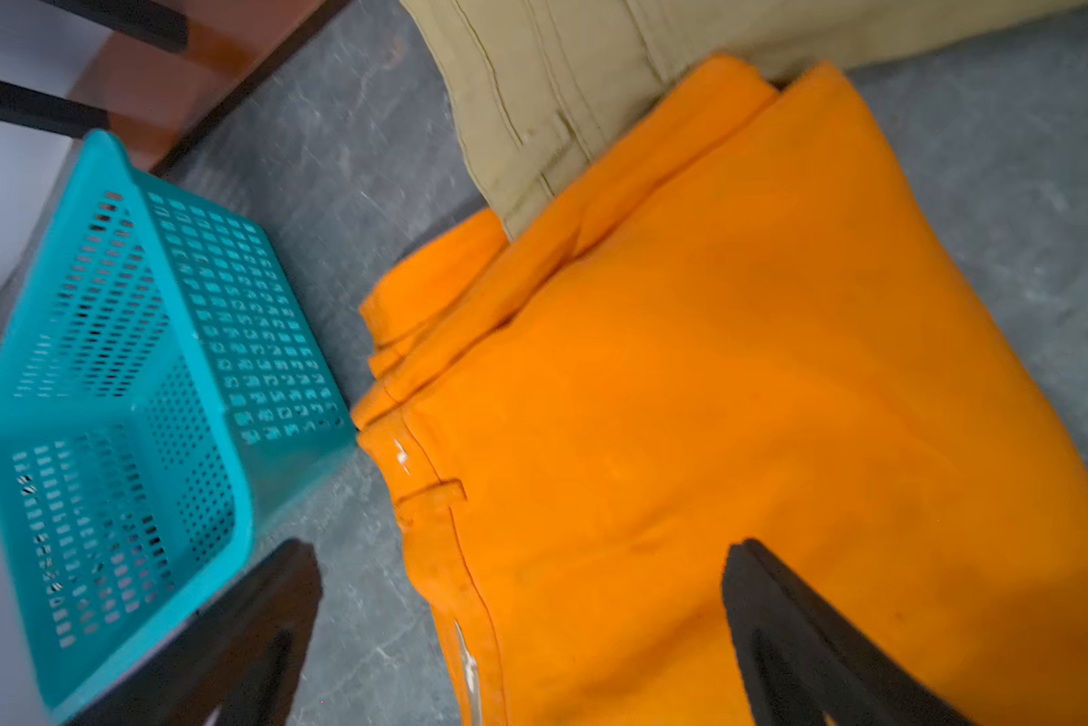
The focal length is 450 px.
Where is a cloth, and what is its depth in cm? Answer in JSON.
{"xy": [724, 360], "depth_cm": 17.3}
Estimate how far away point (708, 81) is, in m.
0.166
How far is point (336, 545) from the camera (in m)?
0.329
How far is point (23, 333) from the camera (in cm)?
35.1
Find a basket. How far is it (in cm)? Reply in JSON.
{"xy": [165, 416], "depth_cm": 44.3}
